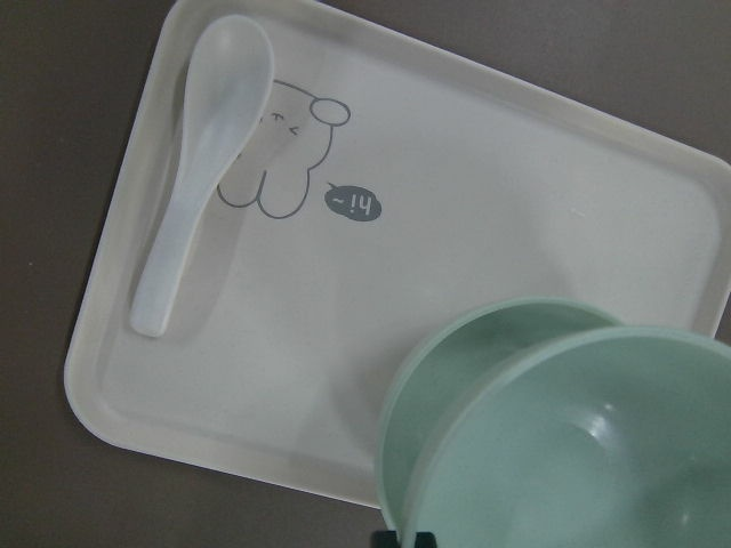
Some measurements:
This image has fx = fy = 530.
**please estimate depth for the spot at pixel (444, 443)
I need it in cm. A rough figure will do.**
17 cm

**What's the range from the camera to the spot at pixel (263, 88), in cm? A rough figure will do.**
23 cm

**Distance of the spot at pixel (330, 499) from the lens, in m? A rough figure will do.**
0.27 m

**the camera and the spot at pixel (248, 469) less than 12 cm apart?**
no

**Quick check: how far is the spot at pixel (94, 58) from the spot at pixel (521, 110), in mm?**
202 mm

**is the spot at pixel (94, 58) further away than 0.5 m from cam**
no

